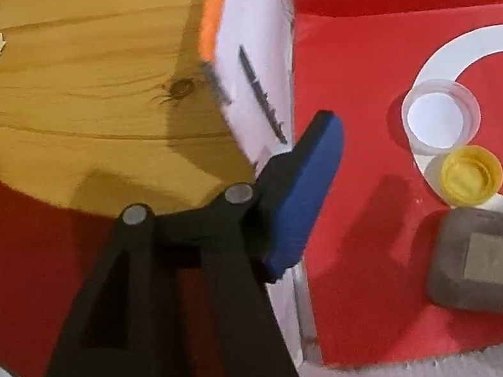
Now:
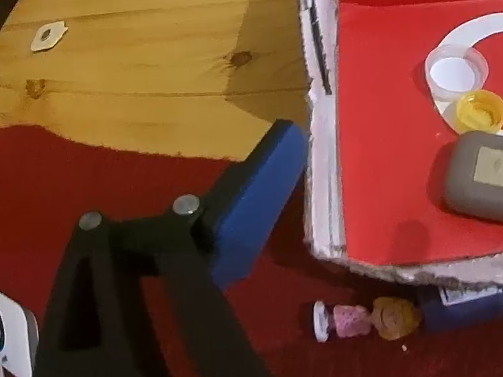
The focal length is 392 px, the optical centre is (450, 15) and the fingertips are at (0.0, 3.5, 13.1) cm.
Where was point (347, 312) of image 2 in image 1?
out of view
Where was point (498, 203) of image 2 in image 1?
[492, 300]
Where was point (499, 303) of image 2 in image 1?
out of view
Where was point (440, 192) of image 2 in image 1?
[422, 283]
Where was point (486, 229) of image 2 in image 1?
[476, 324]
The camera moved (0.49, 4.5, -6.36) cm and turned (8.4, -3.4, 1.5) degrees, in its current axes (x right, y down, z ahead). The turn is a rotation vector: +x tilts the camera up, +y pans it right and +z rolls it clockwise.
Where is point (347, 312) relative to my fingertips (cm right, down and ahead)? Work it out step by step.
Same point in image 1: out of view, so can't triangulate
Depth: about 13.5 cm
Right of the camera: about -4.7 cm
Down from the camera: about 13.4 cm
From the fingertips = (right, down, depth) - fingertips = (-4.7, 13.4, 13.5) - (0.0, 3.5, 13.1) = (-4.7, 9.9, 0.4) cm
Is that point where the fingertips would close? no
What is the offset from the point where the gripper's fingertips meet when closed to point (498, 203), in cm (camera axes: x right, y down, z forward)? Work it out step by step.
Same point in image 1: (492, 300)
Lens distortion: too large to triangulate
Depth: about 17.5 cm
Right of the camera: about 2.3 cm
Down from the camera: about 9.2 cm
From the fingertips = (right, down, depth) - fingertips = (2.3, 9.2, 17.5) - (0.0, 3.5, 13.1) = (2.3, 5.7, 4.4) cm
Is that point where the fingertips would close? no
